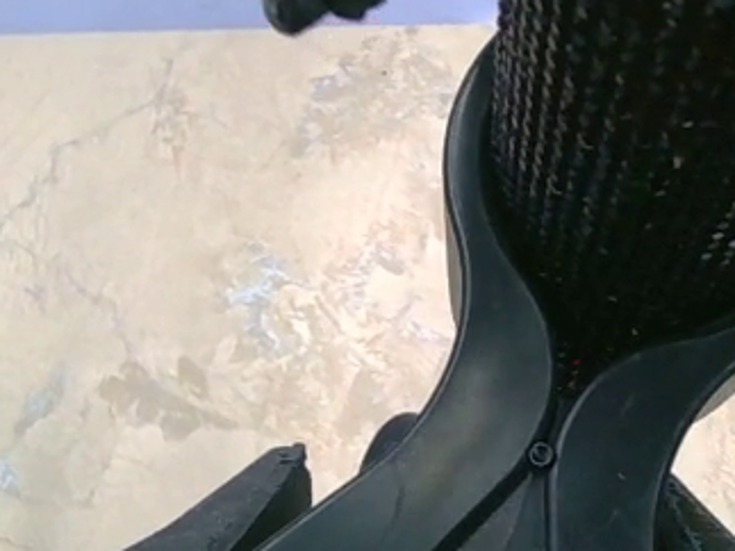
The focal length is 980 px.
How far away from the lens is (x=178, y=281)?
54.5 centimetres

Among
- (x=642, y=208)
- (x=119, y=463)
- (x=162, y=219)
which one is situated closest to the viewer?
(x=642, y=208)

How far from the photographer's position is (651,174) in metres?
0.080

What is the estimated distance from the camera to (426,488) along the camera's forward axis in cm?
10.0

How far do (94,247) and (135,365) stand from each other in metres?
0.087

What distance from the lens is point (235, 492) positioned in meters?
0.127

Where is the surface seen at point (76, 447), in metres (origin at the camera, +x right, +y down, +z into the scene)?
(-0.136, 0.082, 0.488)

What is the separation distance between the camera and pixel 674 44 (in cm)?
6.9

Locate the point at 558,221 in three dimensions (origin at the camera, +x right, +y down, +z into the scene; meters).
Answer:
(0.018, -0.005, 0.093)

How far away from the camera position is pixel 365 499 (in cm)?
10.1

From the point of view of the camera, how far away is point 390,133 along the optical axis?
601mm

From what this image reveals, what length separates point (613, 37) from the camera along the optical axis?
0.072 meters

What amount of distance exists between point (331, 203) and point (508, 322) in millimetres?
470

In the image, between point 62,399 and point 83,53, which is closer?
point 62,399

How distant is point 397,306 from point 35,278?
7.71 inches

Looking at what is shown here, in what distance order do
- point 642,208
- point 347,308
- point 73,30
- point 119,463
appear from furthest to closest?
point 73,30 > point 347,308 > point 119,463 > point 642,208

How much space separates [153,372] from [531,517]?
0.431 meters

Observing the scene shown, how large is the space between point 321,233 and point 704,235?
1.556 ft

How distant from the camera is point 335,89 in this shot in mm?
629

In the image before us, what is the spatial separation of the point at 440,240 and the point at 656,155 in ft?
1.534

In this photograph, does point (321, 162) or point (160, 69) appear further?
point (160, 69)

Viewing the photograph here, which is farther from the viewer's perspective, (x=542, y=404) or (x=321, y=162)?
(x=321, y=162)

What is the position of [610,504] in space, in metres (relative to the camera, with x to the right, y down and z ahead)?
(0.025, 0.023, 0.097)
